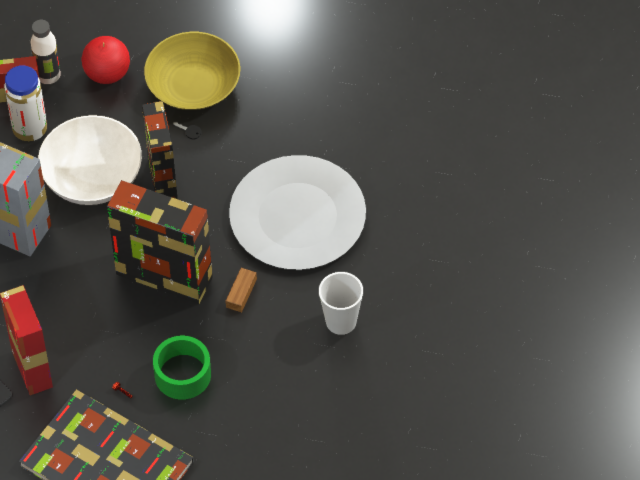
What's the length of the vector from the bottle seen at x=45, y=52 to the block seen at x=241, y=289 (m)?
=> 0.56 metres.
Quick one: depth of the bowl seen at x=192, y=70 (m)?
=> 4.74 metres.
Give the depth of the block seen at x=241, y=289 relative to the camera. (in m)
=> 4.47 metres.
